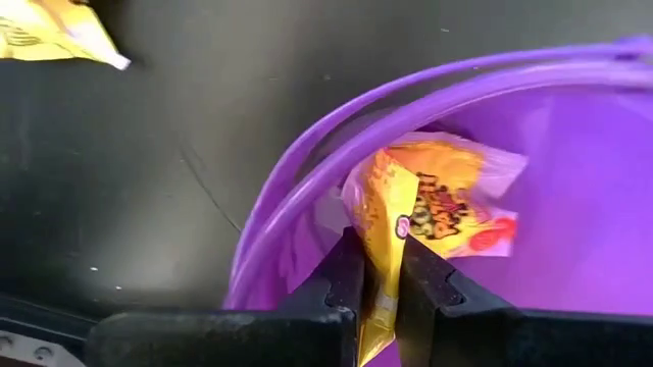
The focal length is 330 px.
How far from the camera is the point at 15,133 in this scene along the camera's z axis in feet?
0.523

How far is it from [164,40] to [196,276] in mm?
129

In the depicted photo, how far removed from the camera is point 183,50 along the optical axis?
0.505 ft

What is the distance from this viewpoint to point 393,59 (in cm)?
16.3

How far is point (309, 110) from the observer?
0.168 meters

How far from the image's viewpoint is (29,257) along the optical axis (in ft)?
0.596

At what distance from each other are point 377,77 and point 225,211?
0.107m

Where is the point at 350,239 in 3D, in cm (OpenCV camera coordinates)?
(0.6, 1.5, 9.2)

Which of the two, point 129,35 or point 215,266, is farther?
point 215,266

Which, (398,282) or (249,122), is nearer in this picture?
(398,282)

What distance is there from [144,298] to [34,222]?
70 mm

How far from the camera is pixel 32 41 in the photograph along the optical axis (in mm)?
130

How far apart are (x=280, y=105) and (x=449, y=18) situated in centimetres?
9.3

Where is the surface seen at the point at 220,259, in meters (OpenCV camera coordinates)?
(-0.063, 0.042, 0.192)

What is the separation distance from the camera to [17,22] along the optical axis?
0.398 feet

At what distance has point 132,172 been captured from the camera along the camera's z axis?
0.561ft
